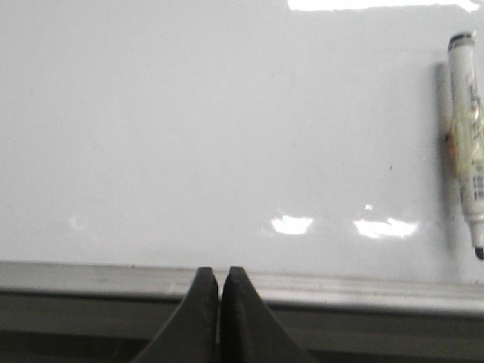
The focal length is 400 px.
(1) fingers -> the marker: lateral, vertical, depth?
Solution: right 15.3cm, up 1.1cm, forward 14.7cm
